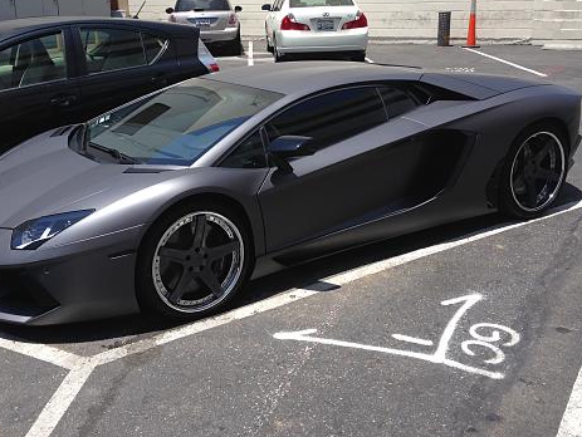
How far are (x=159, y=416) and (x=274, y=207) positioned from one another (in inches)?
55.9

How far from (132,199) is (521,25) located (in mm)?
16696

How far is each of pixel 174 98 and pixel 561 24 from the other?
1549cm

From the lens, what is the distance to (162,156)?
13.7 feet

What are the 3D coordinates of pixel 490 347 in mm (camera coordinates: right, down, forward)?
(952, 613, 3718)

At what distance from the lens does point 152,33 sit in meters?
6.95

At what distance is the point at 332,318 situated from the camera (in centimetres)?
402

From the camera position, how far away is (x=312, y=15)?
545 inches

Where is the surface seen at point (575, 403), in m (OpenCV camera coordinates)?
(1.18, 0.77, 3.25)

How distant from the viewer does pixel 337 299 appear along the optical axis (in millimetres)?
4246

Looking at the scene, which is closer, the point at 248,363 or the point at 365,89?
the point at 248,363

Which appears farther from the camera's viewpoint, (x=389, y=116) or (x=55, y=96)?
(x=55, y=96)

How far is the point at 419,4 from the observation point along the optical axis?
19.4 m

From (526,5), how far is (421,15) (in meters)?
2.56

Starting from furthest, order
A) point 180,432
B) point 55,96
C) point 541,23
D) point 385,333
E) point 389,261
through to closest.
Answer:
point 541,23, point 55,96, point 389,261, point 385,333, point 180,432

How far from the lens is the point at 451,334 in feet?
12.6

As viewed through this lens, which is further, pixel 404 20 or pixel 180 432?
pixel 404 20

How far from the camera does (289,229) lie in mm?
4283

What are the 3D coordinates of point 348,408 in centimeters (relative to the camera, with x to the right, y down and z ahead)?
(24, 79, 321)

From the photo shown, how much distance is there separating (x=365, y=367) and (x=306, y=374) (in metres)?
0.28

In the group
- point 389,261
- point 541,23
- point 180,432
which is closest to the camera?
point 180,432

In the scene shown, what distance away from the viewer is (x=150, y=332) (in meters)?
3.91

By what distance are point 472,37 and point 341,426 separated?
652 inches
